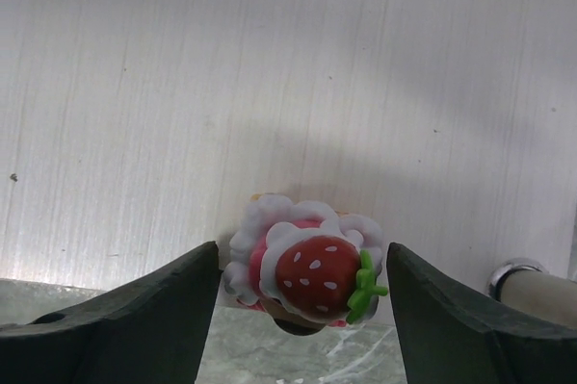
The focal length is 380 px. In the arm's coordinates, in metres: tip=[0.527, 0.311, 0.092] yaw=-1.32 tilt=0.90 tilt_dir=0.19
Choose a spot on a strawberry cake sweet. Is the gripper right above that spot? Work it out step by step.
Strawberry cake sweet: at (304, 266)
Spot straight below the gripper: (301, 248)
Error right in the picture ~ 0.000 m
Error up in the picture ~ 0.000 m
Picture right, in the arm's axes = (cos(yaw), sin(yaw)) = (cos(-1.32), sin(-1.32)) = (0.248, -0.969)
Picture up, in the arm's axes = (-sin(yaw), cos(yaw)) = (0.969, 0.248)
Move = error right * picture right + error up * picture up = 0.000 * (0.248, -0.969) + 0.000 * (0.969, 0.248) = (0.000, 0.000) m
Target = tip + move = (0.527, 0.311) + (0.000, 0.000) = (0.527, 0.311) m
Length of the move = sqrt(0.000**2 + 0.000**2) = 0.000 m
Lined up (within 0.02 m)? 0.000 < 0.02, so yes
